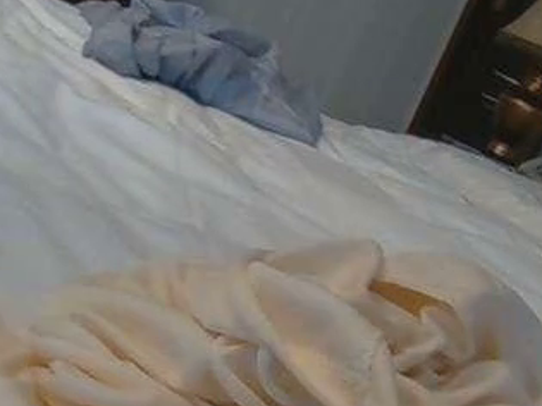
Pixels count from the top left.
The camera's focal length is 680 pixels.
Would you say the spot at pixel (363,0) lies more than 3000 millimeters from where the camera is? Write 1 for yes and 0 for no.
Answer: 1
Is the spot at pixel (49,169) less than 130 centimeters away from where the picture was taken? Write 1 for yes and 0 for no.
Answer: 1
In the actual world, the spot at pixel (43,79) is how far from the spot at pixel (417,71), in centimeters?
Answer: Approx. 337.9 centimeters
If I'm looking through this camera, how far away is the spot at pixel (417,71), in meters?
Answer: Approx. 3.896 meters
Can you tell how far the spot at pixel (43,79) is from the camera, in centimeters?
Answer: Approx. 74.8 centimeters
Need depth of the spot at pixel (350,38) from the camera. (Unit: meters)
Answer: Approx. 3.759 meters
